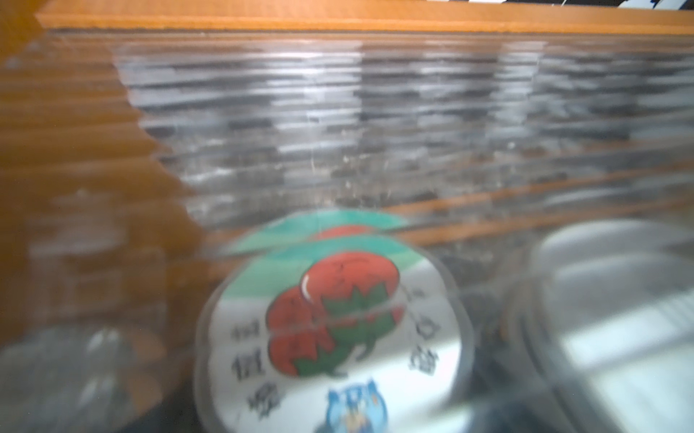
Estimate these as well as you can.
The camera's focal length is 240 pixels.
Question: Is the spot at (205, 354) more distant from the camera than 7 cm? Reply YES or NO.
Answer: YES

Question: Is the spot at (248, 387) more distant from the camera than 20 cm? Reply YES or NO.
Answer: NO

Question: Is the spot at (187, 417) more distant from the camera than 3 cm? Reply YES or NO.
Answer: YES

Question: Is the spot at (224, 381) more distant from the camera than 19 cm? Reply YES or NO.
Answer: NO

